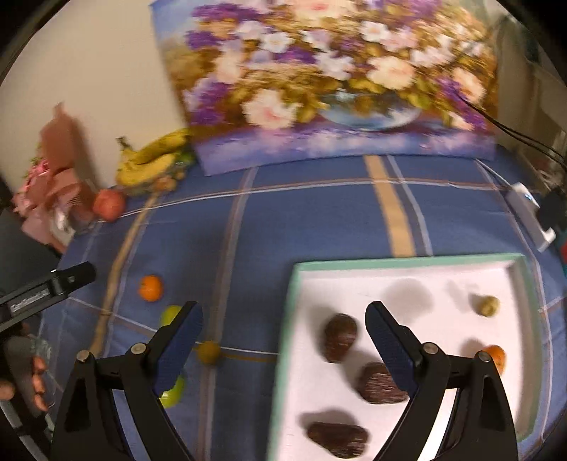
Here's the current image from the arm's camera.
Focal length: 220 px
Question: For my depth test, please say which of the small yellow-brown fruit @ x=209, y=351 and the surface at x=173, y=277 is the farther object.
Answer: surface at x=173, y=277

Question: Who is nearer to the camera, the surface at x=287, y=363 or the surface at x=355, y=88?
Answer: surface at x=287, y=363

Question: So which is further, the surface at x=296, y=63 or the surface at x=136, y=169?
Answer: surface at x=136, y=169

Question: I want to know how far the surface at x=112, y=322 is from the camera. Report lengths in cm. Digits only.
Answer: 24.5

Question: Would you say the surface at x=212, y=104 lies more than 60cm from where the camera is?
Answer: nope

